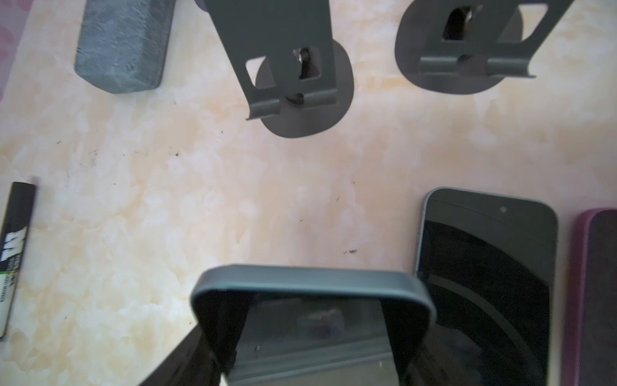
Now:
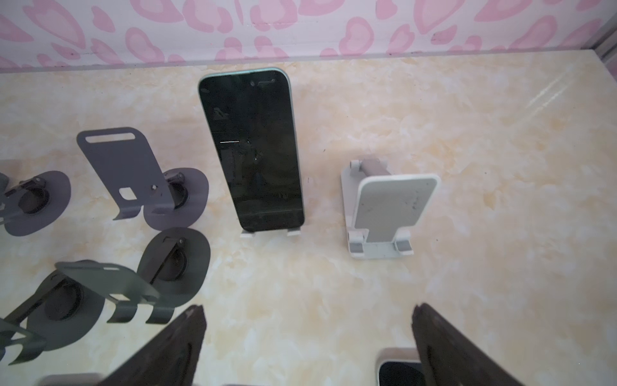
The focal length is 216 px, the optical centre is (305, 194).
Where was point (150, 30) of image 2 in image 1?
out of view
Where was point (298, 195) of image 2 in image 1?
out of view
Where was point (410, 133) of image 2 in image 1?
out of view
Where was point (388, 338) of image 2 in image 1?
out of view
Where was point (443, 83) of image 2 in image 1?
out of view
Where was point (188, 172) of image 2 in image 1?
out of view
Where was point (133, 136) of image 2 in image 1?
out of view
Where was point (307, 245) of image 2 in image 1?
out of view
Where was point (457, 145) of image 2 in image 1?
out of view
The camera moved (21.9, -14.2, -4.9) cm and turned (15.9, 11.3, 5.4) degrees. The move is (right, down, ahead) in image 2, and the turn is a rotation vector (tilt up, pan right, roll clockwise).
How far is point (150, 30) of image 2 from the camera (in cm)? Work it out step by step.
Same point in image 1: out of view, so can't triangulate
Estimated depth ≈ 36.6 cm
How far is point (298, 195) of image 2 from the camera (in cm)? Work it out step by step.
Same point in image 1: out of view, so can't triangulate
Estimated depth ≈ 21.6 cm
